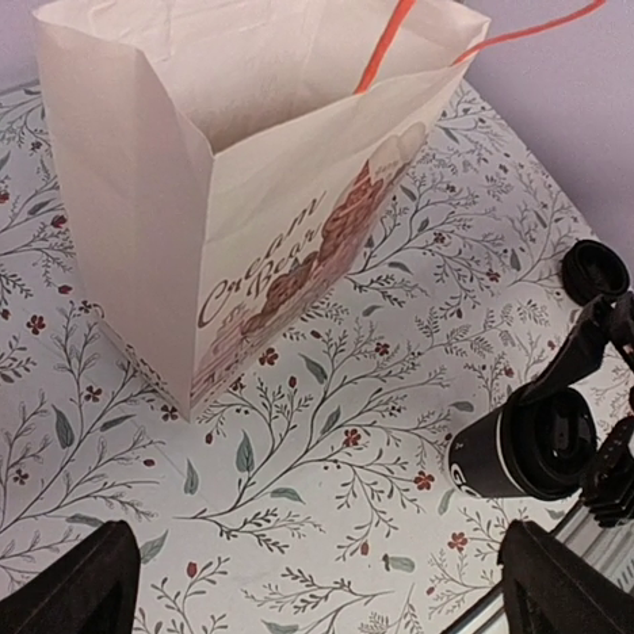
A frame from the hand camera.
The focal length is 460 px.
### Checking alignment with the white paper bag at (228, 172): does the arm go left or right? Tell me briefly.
Left, judging by the image.

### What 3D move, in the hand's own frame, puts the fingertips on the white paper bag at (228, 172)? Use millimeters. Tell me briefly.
Move 25 millimetres left, 71 millimetres up and 62 millimetres forward.

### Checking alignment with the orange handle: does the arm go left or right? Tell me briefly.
Right, judging by the image.

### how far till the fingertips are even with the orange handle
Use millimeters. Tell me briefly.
The orange handle is 88 millimetres ahead.

